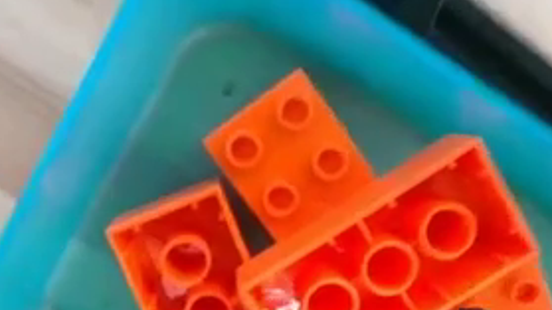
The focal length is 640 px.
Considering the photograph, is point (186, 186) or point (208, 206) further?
point (186, 186)

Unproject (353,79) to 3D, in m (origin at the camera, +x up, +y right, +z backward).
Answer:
(0.021, 0.022, -0.184)

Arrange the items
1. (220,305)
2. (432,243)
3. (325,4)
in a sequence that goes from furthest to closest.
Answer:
(220,305), (432,243), (325,4)

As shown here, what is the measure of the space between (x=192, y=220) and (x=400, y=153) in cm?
6.7

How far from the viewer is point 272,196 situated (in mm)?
168

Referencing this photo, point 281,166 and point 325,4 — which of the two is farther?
point 281,166

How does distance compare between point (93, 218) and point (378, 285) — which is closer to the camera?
point (378, 285)

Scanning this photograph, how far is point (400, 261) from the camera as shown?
0.499ft

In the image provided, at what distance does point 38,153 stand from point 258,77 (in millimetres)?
67

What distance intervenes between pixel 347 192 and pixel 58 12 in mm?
95

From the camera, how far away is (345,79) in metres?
0.19

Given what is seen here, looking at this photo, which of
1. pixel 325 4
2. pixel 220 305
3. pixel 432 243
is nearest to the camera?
pixel 325 4

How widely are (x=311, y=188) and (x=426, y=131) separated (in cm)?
4.4

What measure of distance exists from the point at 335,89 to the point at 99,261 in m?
0.09

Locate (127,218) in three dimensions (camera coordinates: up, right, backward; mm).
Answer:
(-17, -38, -165)

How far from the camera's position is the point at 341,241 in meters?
0.15

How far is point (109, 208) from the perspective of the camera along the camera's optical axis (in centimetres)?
18.8

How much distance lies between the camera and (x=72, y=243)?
187 mm

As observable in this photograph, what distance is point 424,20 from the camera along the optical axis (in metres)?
0.16

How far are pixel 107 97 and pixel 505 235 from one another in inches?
3.85

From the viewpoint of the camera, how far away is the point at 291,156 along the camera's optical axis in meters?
0.17

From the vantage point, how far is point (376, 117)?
192 millimetres

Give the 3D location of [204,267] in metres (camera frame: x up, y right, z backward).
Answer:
(-0.030, -0.019, -0.168)
